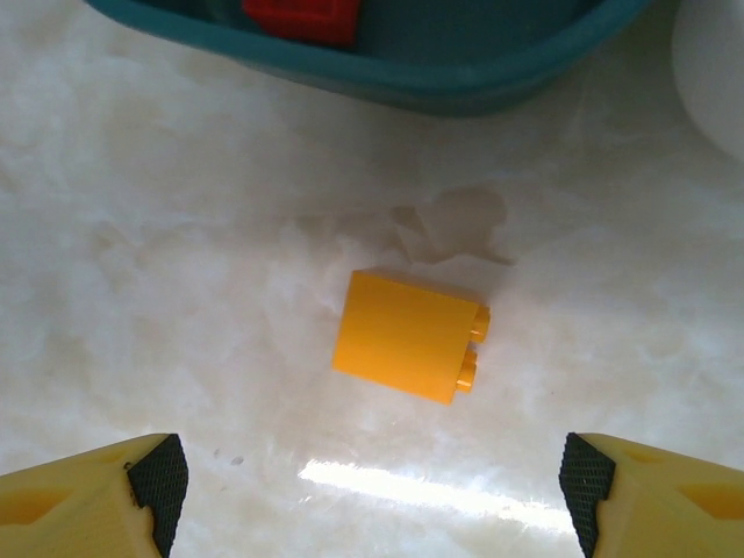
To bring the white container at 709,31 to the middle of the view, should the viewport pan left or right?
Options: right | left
right
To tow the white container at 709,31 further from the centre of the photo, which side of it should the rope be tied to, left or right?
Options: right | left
right
